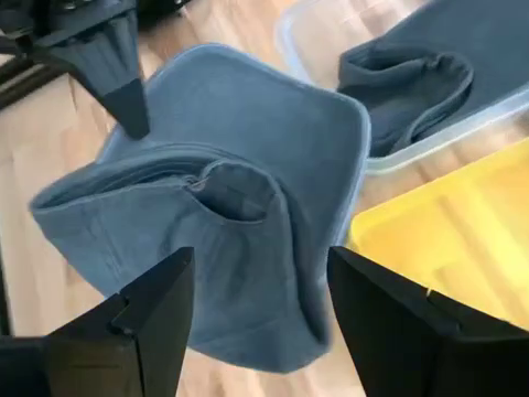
Q: With the gripper at the image centre, which of its sides is less likely to bump the grey cloth at (471, 49), left or right?
[A] left [B] right
A: A
Q: I want a half-size crop that excludes the part of the yellow bin at (475, 235). Which half do I discard, left or right?
[A] left [B] right
A: B
